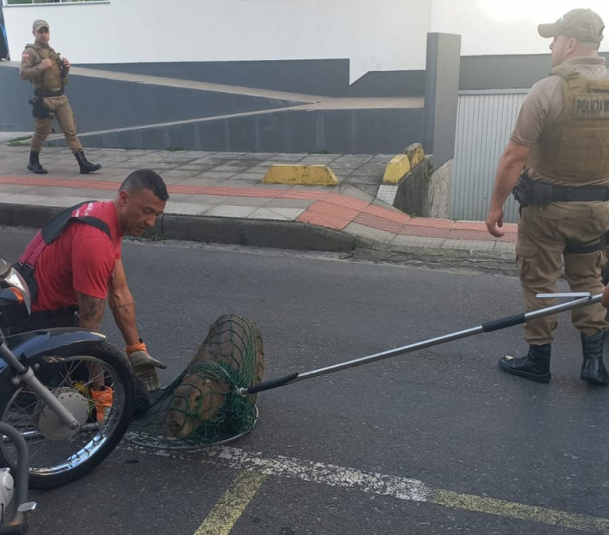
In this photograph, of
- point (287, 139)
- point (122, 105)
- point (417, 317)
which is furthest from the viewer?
point (122, 105)

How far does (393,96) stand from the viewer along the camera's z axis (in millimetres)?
13250

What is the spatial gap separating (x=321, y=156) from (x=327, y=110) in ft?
2.68

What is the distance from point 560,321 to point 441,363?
3.92ft

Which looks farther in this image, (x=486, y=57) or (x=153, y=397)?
(x=486, y=57)

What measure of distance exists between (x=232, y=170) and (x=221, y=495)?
24.1 feet

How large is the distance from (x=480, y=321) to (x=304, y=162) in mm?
5986

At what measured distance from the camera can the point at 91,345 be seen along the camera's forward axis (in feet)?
9.82

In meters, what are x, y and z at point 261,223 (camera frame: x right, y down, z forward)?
(-0.46, -0.47, 7.11)

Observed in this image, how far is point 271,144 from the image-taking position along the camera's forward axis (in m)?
11.3

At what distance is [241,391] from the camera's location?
333 cm

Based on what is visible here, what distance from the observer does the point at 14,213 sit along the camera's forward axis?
7957 millimetres

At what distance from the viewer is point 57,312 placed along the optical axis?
3252 mm

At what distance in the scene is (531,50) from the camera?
42.0 ft

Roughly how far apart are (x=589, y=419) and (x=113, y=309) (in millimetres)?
2656

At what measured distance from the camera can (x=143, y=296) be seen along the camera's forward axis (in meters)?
5.57

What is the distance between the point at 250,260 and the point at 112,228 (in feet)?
11.0

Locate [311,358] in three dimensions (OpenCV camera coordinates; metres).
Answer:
(0.05, 0.60, 4.41)

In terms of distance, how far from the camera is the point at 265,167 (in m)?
10.1

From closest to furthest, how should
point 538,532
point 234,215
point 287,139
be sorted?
point 538,532 < point 234,215 < point 287,139

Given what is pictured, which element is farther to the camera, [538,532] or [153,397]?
[153,397]

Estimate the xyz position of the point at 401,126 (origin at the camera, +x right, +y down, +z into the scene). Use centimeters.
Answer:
(152, -222, 1052)

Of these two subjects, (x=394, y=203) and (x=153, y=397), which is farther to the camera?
(x=394, y=203)
